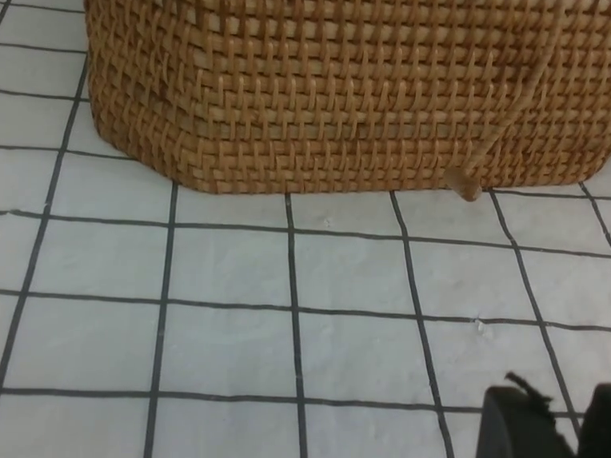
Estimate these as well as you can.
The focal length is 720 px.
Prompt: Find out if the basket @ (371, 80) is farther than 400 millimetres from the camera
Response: no

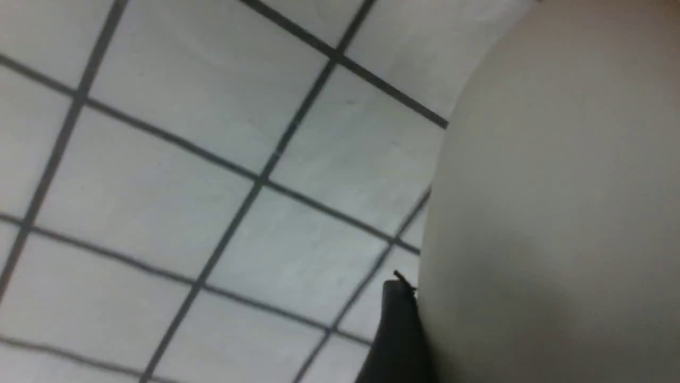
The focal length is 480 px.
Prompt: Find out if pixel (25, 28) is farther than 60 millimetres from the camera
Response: yes

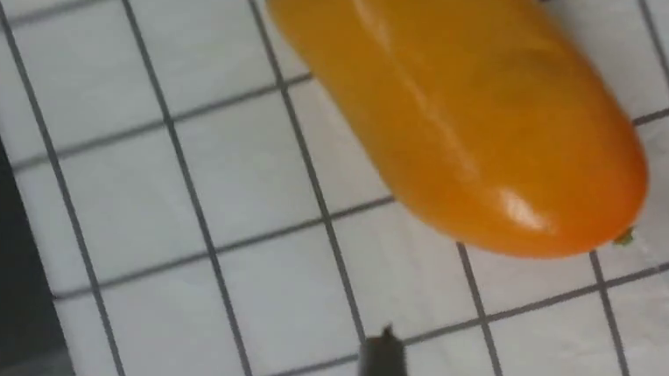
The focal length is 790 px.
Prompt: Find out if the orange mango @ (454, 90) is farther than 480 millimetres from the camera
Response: no

